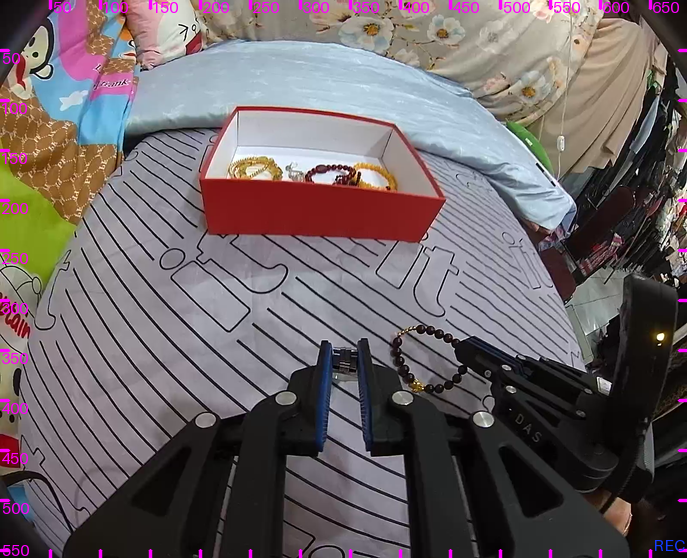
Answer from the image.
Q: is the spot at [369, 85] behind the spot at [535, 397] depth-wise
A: yes
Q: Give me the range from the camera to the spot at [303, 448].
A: approx. 0.064 meters
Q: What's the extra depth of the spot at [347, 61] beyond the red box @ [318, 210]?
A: approx. 0.498 meters
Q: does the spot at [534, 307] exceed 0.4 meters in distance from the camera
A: no
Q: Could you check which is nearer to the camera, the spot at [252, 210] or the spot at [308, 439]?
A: the spot at [308, 439]
